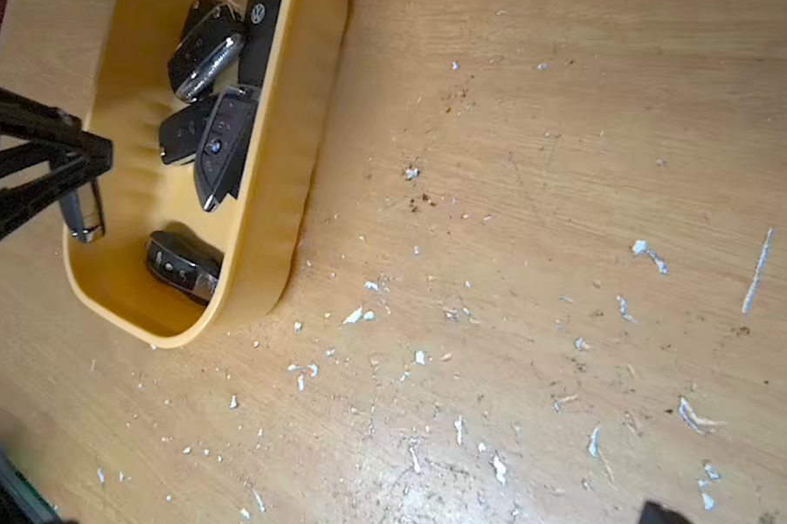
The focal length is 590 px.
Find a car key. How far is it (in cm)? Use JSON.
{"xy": [209, 45], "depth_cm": 38.3}
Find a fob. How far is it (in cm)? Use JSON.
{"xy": [221, 158], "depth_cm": 36.5}
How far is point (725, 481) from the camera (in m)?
0.22
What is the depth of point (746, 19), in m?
0.24
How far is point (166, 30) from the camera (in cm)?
42.0
